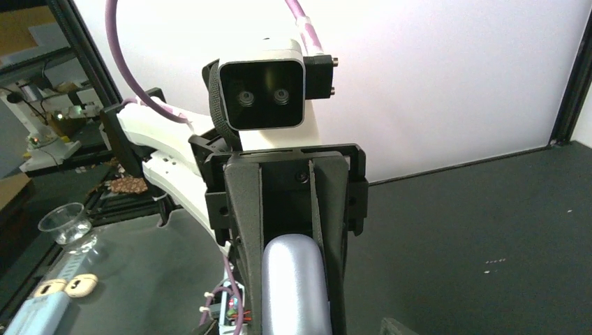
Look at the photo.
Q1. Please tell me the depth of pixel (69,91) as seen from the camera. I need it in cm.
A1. Looks like 69.7 centimetres.

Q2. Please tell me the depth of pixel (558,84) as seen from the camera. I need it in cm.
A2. Looks like 70.8 centimetres.

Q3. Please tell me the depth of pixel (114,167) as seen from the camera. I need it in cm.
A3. Looks like 102.7 centimetres.

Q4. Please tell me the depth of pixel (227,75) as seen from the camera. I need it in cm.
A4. Looks like 14.5 centimetres.

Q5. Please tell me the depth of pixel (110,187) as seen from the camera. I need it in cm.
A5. Looks like 90.2 centimetres.

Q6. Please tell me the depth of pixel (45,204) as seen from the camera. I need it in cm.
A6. Looks like 214.9 centimetres.

